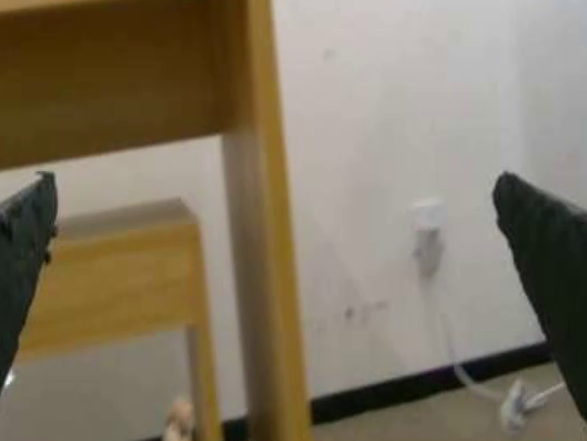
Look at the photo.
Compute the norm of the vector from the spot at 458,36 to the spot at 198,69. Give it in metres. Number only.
0.82
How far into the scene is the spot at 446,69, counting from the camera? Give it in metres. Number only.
1.43
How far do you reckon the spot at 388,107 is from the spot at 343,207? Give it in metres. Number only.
0.23
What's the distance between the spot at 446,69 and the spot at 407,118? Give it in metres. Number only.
0.15
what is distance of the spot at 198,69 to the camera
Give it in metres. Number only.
0.89
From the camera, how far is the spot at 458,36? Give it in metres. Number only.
1.44
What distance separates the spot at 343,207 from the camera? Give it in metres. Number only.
1.36
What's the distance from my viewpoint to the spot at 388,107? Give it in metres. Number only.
1.39
